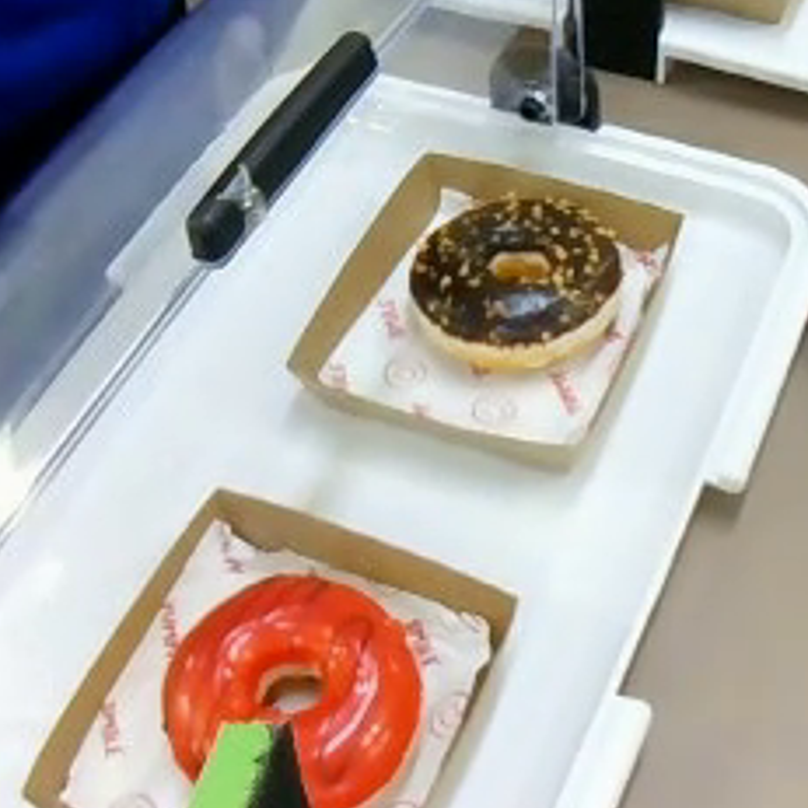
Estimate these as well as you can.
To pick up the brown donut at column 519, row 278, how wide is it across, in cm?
9.1
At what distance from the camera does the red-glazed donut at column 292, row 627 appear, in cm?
43.3
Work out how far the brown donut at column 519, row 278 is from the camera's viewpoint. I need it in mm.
550
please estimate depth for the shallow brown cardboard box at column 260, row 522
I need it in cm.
47.8
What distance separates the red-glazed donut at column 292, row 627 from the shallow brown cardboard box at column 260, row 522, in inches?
2.4
